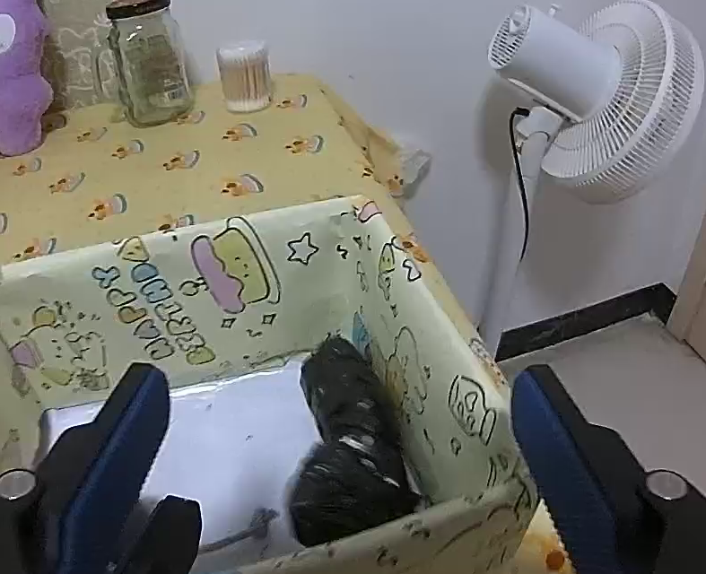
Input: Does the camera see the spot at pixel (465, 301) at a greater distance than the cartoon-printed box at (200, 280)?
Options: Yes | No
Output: Yes
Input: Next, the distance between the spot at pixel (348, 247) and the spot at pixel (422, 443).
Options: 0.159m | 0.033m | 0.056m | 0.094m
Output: 0.094m
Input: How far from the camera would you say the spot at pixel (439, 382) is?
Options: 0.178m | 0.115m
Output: 0.178m
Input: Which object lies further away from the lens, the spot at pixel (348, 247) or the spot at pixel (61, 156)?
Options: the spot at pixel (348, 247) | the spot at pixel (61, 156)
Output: the spot at pixel (61, 156)
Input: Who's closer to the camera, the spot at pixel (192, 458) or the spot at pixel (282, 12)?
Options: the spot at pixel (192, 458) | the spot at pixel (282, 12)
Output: the spot at pixel (192, 458)
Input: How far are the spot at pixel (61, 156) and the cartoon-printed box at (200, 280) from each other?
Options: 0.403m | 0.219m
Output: 0.403m
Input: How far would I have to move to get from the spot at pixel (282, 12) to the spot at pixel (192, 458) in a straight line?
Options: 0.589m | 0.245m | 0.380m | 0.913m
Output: 0.589m
